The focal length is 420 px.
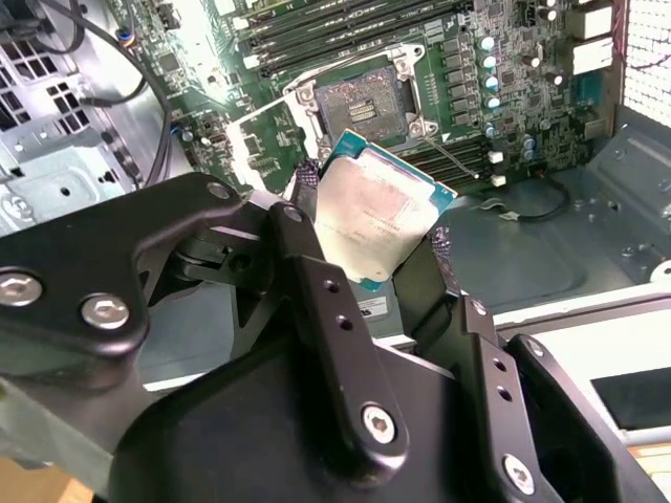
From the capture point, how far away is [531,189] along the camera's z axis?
1.062 ft

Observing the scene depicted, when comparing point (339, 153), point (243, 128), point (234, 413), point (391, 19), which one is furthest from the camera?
point (243, 128)

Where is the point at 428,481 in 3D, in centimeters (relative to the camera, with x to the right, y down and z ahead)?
(1.5, 3.7, 6.5)

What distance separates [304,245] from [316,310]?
2.6 centimetres

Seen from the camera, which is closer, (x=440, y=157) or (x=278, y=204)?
(x=278, y=204)

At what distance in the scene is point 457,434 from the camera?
0.08 meters

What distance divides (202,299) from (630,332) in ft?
0.96

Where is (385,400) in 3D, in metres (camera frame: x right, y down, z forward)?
(0.008, 0.024, 0.066)

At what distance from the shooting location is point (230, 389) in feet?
0.20

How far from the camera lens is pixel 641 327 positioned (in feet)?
0.71

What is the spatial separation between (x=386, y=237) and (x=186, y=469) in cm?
11.0

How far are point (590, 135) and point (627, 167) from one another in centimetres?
5.2

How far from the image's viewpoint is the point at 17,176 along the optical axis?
25.7cm

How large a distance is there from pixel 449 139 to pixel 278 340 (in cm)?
27.9

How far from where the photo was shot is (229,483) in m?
0.05

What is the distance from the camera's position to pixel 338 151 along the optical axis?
5.36 inches

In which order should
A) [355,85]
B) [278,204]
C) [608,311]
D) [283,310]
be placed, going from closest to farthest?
[283,310], [278,204], [608,311], [355,85]

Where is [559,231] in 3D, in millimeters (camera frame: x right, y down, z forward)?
(150, -12, 276)

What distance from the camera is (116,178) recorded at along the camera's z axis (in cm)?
25.5

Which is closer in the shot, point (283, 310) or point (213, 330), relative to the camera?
point (283, 310)

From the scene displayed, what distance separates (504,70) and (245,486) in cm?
31.1

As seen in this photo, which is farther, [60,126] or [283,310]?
[60,126]

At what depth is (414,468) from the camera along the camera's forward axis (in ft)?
0.21
